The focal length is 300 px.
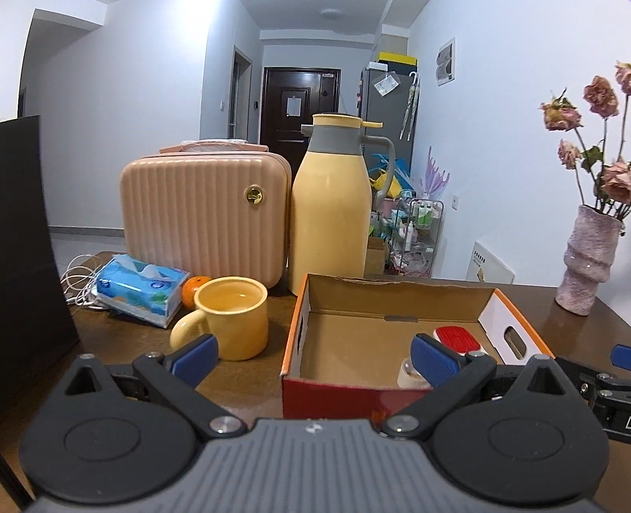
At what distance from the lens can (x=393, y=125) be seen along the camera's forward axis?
2.743m

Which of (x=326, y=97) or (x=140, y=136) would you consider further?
(x=326, y=97)

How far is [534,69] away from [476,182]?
30.04 inches

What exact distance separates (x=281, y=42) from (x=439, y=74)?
3.032 meters

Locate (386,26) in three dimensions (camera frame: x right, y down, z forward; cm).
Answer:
(85.6, -279.2, 281.6)

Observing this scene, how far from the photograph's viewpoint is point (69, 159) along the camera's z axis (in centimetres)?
243.6

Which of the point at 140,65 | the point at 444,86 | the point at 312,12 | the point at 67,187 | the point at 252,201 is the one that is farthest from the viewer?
the point at 312,12

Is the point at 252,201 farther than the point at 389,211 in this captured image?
No

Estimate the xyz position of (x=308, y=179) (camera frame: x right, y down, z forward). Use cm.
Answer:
(-1.1, -12.1, 46.5)

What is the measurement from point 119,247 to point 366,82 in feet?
9.697

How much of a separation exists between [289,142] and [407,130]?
7.243 feet

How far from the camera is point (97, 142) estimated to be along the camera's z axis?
2383 mm

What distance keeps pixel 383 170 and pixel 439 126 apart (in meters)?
0.704

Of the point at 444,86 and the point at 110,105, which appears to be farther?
the point at 110,105

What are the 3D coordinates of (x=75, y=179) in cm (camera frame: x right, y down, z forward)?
(-268.2, -88.0, 252.0)

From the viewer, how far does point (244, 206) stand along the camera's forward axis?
46.0 centimetres

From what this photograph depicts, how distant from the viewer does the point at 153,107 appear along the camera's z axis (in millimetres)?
2280

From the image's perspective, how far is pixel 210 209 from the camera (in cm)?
46.1

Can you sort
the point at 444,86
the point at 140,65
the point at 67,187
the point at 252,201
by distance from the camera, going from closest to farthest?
the point at 252,201 < the point at 444,86 < the point at 140,65 < the point at 67,187

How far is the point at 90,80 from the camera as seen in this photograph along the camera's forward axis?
83.58 inches

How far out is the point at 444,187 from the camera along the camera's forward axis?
6.523 feet

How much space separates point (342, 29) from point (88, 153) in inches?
144.86

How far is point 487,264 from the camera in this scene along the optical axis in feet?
4.328
